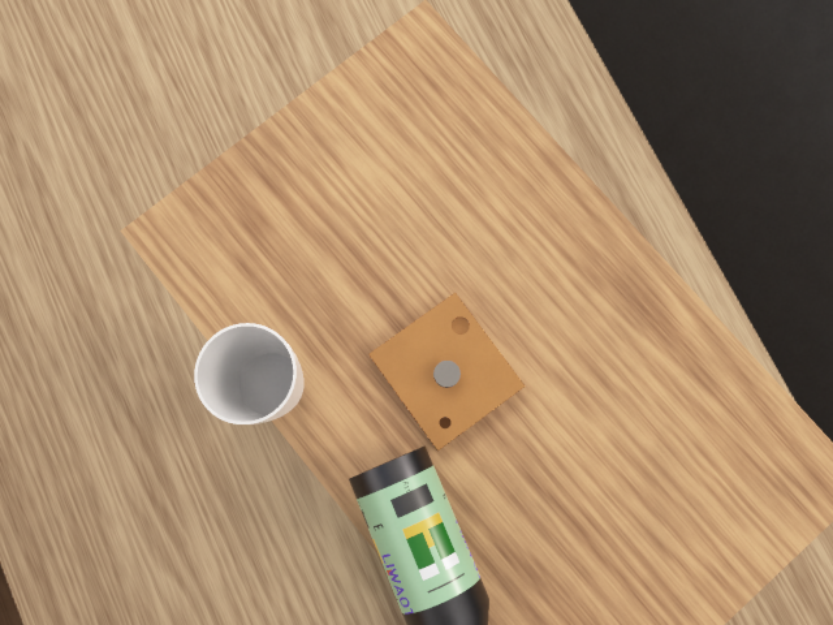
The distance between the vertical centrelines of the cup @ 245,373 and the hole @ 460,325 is 152 millimetres.
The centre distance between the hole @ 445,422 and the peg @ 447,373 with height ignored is 36 millimetres.
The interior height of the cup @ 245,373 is 88 millimetres.
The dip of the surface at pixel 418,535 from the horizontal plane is 4°.
